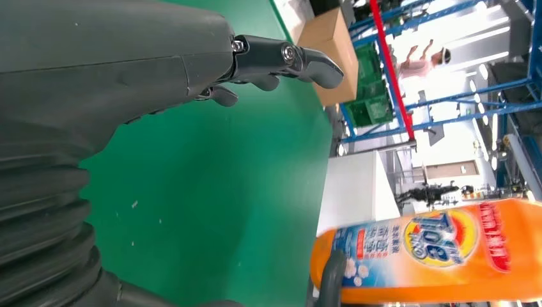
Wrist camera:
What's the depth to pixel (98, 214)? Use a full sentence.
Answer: The range from the camera to pixel (98, 214) is 31.5 centimeters.
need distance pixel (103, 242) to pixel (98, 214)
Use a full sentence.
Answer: From pixel (103, 242) to pixel (98, 214) it is 3.2 centimeters.
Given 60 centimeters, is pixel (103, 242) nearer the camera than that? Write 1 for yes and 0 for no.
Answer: 1
